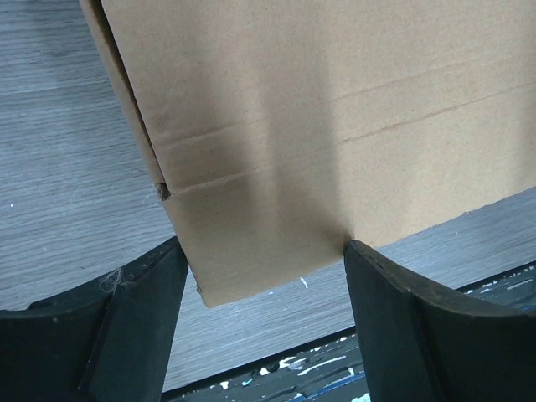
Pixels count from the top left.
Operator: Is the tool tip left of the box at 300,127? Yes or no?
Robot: yes
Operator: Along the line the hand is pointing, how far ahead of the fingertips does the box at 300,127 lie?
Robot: 0.015m
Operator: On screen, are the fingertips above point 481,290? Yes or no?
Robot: yes
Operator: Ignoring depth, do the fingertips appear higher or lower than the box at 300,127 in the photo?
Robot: lower
